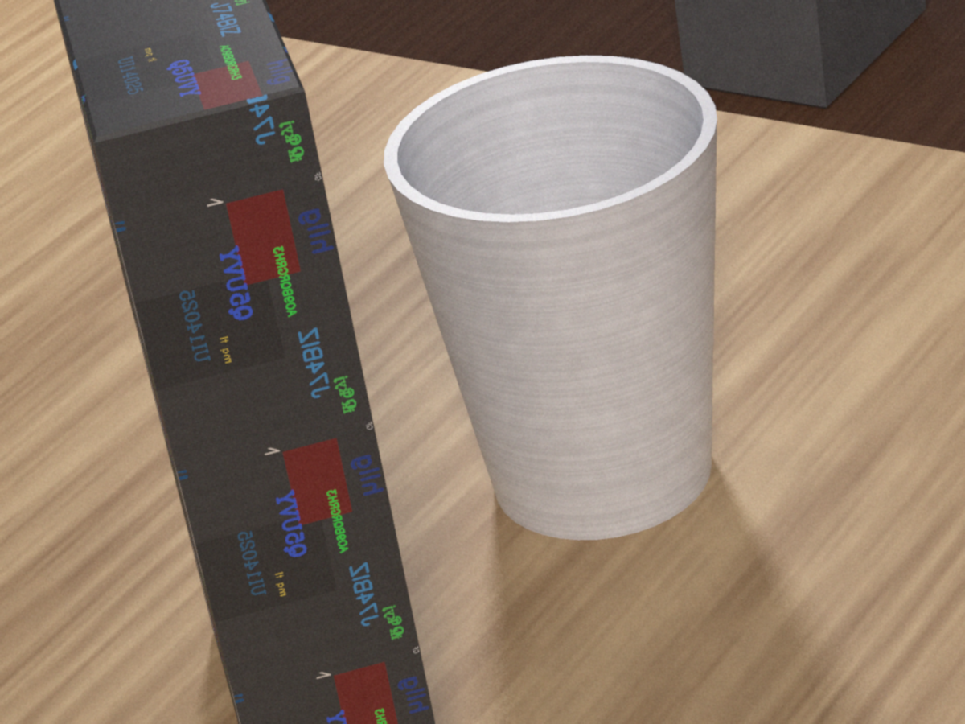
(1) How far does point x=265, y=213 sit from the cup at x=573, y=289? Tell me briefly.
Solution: That's roughly 125 mm.
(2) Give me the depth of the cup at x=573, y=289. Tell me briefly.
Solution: It's roughly 642 mm from the lens.
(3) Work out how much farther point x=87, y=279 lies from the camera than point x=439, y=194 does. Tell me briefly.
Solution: 143 mm behind.
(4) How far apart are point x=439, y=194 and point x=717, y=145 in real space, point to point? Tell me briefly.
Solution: Estimated: 173 mm.
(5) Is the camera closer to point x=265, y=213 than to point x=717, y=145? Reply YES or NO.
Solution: YES.
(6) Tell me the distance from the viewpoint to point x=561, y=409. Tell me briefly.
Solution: Its depth is about 665 mm.
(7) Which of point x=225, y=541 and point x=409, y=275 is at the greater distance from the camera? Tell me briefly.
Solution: Point x=409, y=275 is further away.
